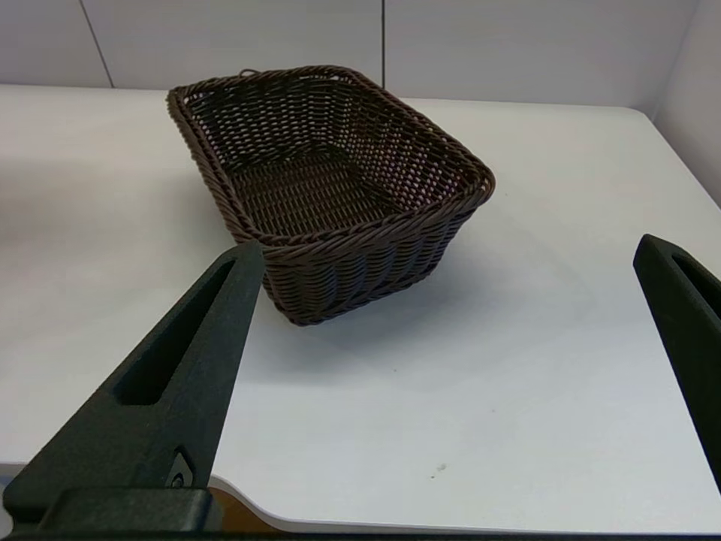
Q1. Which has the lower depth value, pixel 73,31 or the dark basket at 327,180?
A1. The dark basket at 327,180

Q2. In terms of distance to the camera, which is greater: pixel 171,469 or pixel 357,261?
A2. Pixel 357,261

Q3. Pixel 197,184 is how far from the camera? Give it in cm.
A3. 54.9 centimeters

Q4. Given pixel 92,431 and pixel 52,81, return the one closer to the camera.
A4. Pixel 92,431

